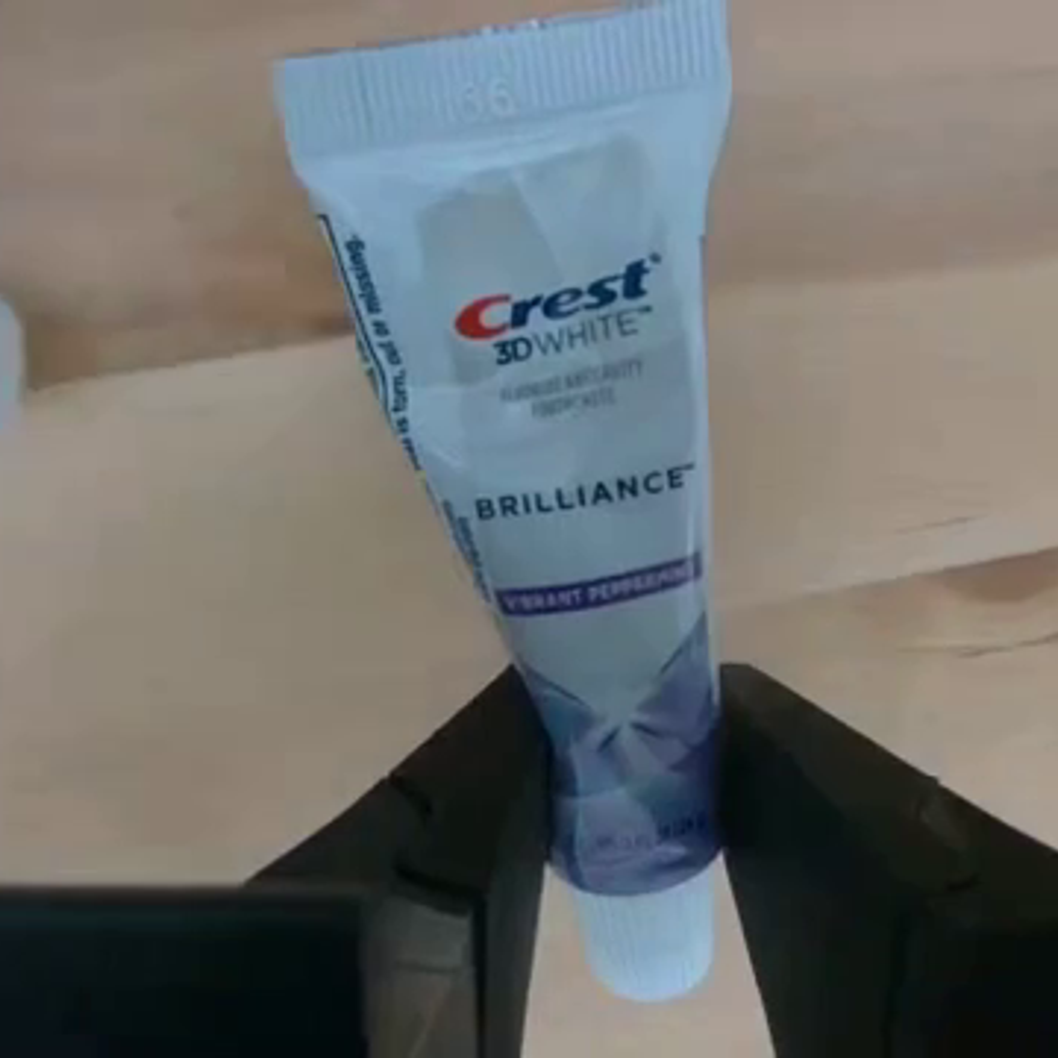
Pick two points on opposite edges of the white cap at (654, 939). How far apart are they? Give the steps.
Actual size ~ 1.5 cm
Endpoints: (587, 952), (714, 929)
Apparent size = sqrt((714 - 587)**2 + (952 - 929)**2) = 129 px
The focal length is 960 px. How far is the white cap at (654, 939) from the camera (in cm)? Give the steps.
Distance from the camera = focal length * actual size / apparent size = 960 * 1.5 / 129 = 11.2 cm
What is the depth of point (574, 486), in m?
0.08
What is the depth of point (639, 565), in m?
0.09
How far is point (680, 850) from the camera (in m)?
0.10
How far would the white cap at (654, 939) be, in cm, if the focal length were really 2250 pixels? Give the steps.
Distance from the camera = focal length * actual size / apparent size = 2250 * 1.5 / 129 = 26.2 cm
